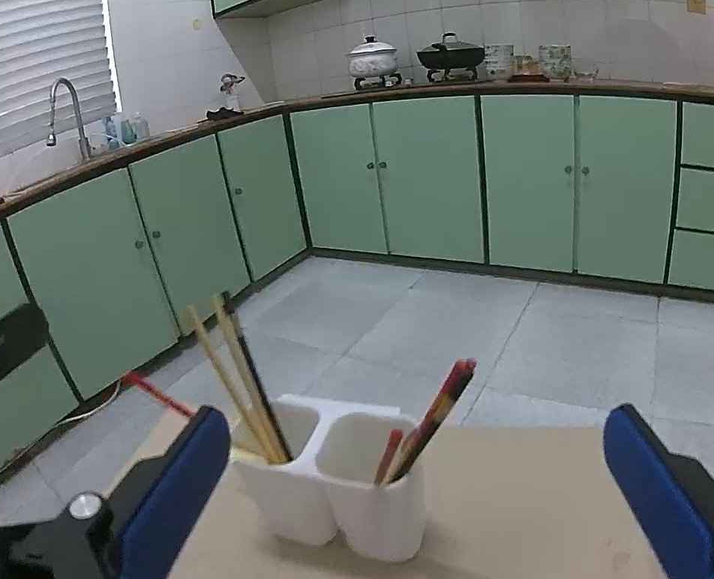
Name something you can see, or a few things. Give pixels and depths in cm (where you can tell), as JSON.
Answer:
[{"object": "white two-compartment holder", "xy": [340, 491], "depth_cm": 29.8}, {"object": "red stick", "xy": [156, 394]}]

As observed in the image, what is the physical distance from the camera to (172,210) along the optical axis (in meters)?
1.591

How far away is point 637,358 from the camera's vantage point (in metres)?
1.198

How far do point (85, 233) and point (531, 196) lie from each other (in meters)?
1.564

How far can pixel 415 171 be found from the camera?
1.803 m

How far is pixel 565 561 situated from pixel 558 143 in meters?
1.442

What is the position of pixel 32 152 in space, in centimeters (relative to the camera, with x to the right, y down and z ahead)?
(-137.4, -55.1, 150.1)

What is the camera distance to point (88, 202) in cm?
130.4

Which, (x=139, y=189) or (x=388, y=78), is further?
(x=388, y=78)

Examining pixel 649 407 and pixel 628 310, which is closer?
pixel 649 407

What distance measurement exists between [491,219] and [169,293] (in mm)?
1255

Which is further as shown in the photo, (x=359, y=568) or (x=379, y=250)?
(x=379, y=250)

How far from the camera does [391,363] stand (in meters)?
1.436

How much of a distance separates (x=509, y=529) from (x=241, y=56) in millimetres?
2651

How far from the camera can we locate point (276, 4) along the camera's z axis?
6.974 feet

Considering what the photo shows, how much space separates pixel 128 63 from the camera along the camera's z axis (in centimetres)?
180.5

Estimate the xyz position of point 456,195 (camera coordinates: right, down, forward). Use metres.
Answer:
(0.386, -0.372, 1.752)

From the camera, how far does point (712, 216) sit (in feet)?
3.945
